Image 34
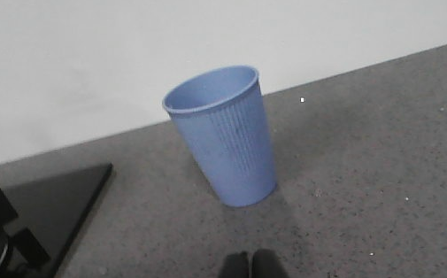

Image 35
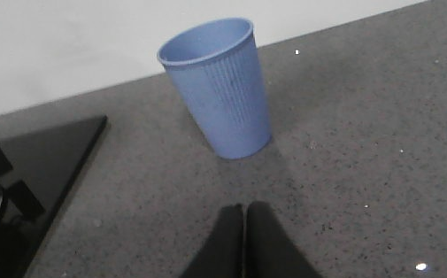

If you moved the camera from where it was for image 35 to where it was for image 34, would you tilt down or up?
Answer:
up
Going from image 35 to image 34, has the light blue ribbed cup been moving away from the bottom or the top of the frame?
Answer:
the top
